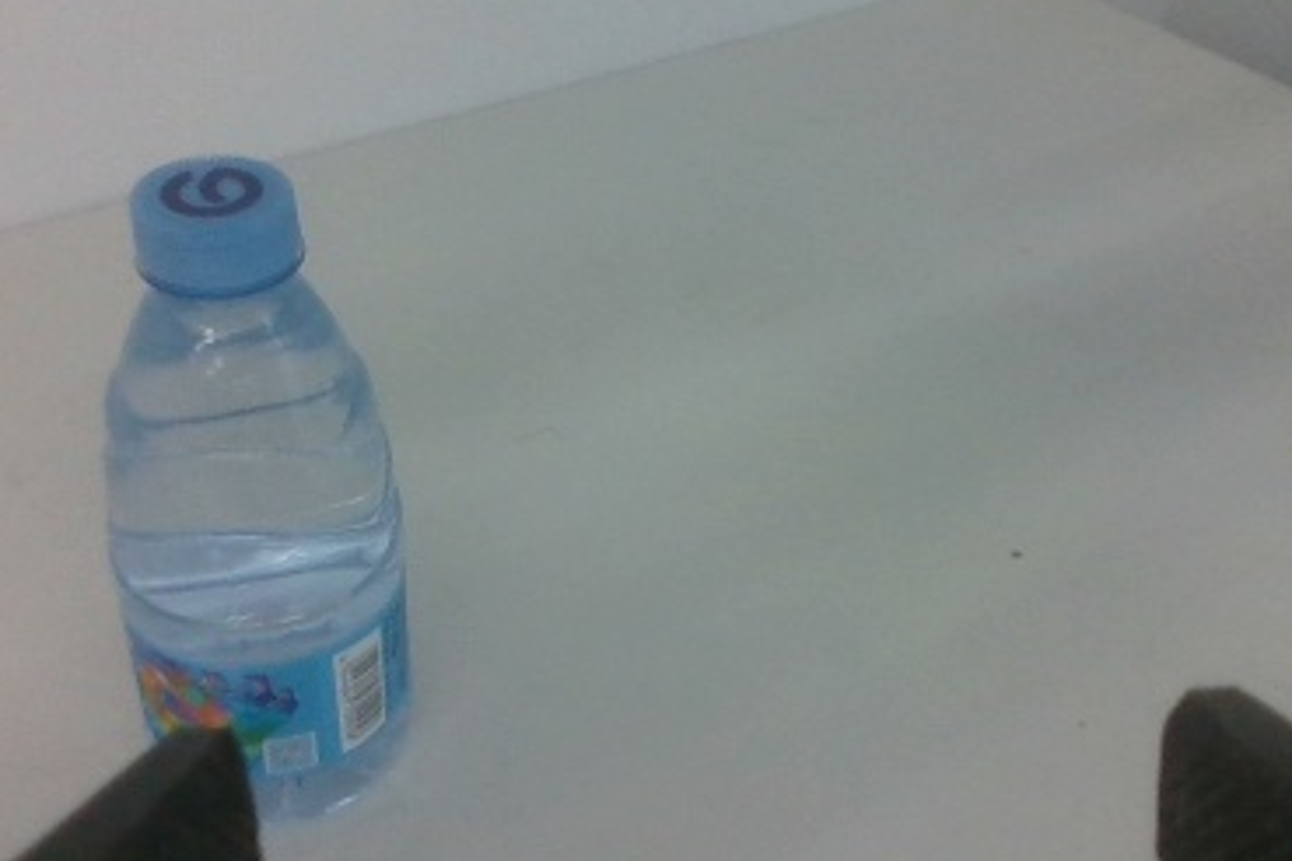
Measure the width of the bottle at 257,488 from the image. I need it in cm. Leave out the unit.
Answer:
6.0
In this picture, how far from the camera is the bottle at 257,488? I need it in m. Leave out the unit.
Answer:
0.329
